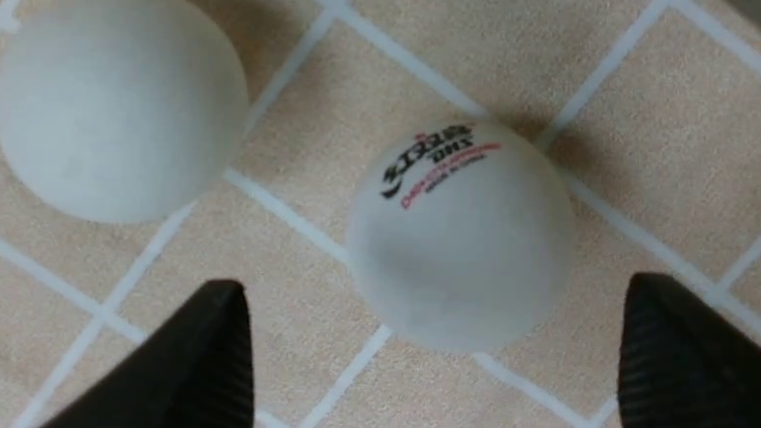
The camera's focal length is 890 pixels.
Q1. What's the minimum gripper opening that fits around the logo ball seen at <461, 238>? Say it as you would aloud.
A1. four centimetres

